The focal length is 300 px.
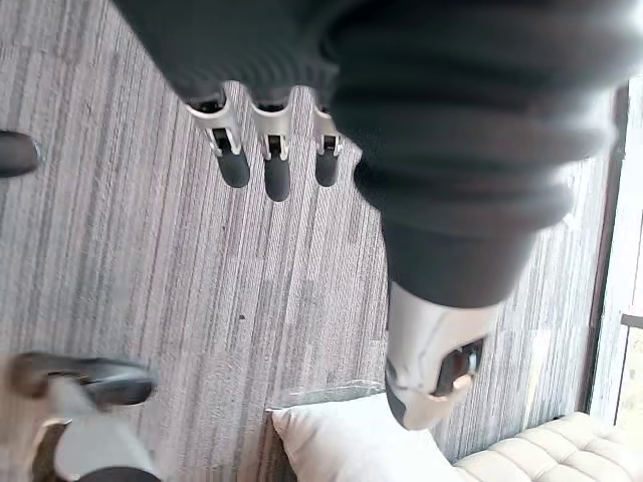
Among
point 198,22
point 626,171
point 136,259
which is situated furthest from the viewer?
point 626,171

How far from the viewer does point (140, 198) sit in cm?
49.3

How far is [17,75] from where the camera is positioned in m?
0.40

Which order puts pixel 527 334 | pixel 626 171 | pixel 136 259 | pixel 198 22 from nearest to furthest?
pixel 198 22 < pixel 136 259 < pixel 527 334 < pixel 626 171

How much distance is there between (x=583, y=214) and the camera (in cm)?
143.9

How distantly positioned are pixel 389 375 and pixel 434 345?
0.87 inches

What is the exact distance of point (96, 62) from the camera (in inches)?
17.62

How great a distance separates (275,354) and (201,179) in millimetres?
381

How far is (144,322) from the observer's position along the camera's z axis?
1.687 feet

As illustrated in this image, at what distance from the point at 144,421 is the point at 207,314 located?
0.20 meters

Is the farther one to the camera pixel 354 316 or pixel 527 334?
pixel 527 334

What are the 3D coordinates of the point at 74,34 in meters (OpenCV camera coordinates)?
(-0.367, -0.309, 0.433)

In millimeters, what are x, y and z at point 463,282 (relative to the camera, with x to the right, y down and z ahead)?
(30, 7, 67)

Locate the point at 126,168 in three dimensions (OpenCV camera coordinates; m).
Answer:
(-0.319, -0.127, 0.478)

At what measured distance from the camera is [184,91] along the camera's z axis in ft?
0.30

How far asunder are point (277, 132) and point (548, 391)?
1.76 m

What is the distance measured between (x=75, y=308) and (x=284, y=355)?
0.38 metres

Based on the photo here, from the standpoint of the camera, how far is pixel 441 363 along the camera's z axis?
81 millimetres

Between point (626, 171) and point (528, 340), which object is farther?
point (626, 171)

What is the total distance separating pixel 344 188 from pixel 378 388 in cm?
52.8

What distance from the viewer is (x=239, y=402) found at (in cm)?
61.0

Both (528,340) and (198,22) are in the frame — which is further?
(528,340)

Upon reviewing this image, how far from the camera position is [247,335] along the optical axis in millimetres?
610
